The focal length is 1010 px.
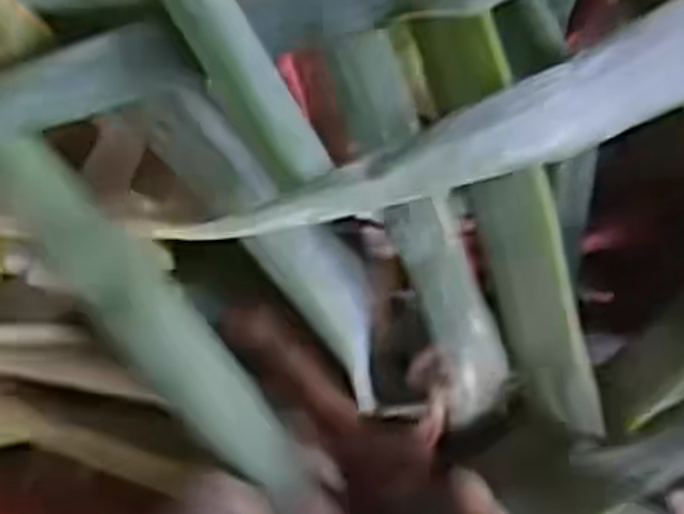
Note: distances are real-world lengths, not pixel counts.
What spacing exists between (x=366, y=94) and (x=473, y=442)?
152 mm

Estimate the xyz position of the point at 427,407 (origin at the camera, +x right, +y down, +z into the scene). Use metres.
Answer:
(0.033, 0.059, 0.401)

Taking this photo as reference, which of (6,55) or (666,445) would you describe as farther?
(666,445)

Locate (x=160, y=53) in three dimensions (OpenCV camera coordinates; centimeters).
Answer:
(-6.5, -7.3, 35.8)

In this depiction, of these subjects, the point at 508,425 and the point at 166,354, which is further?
the point at 508,425

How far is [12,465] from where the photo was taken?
0.441 meters

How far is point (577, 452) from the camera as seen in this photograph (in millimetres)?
410

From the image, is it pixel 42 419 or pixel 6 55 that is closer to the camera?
pixel 6 55

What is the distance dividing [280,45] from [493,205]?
0.100m

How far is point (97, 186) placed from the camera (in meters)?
0.396

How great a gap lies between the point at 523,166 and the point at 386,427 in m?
0.120

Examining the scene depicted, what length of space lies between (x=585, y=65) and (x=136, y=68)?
16.4 cm

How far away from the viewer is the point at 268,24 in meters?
0.360

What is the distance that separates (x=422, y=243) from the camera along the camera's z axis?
38.3cm

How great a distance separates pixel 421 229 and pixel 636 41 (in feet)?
0.356

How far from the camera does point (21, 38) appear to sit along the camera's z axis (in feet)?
1.140

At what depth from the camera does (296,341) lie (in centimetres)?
39.9

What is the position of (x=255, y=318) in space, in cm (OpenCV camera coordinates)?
(-3.4, 2.4, 39.9)

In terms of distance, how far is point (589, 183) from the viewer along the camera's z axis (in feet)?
1.410

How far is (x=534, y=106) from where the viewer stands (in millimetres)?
363

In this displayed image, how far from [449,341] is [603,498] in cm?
8.8

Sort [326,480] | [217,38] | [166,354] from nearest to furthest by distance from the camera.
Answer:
[217,38], [166,354], [326,480]

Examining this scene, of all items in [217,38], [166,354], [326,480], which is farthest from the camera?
[326,480]
